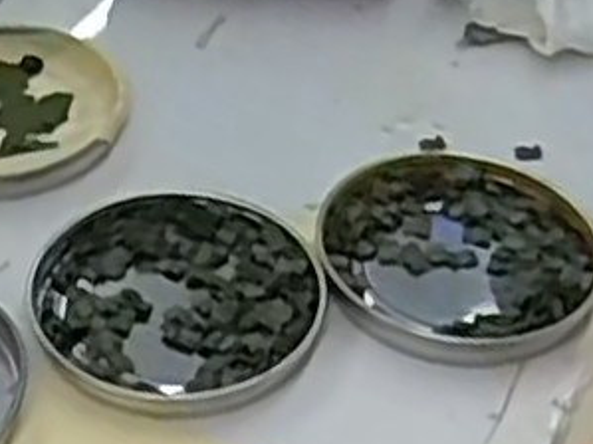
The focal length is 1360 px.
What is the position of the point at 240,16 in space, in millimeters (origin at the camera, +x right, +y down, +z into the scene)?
(-20, -74, 490)

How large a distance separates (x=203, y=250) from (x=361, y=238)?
0.151ft

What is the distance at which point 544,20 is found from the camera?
472 mm

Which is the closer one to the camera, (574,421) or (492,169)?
(574,421)

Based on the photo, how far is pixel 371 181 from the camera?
1.344 ft

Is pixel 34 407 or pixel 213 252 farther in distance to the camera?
pixel 213 252

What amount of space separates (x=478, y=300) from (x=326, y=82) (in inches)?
4.30

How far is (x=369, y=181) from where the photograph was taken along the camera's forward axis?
16.12 inches

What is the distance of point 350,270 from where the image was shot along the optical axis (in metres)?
0.385

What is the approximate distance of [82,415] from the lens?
34.3cm

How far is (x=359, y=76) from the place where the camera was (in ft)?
1.494

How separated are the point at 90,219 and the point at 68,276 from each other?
0.065 feet

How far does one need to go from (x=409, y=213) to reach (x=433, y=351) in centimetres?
5.6

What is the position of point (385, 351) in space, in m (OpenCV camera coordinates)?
(0.024, 0.035, 0.368)

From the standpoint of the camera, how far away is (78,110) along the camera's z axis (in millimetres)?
443

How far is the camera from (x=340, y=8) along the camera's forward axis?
49.6cm

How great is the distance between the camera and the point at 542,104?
0.458 metres

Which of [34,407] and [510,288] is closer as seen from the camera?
[34,407]

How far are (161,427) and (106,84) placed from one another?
0.140 meters

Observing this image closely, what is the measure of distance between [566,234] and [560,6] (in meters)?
0.106

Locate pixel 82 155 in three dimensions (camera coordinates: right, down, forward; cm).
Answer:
(-6.6, -2.0, 41.2)
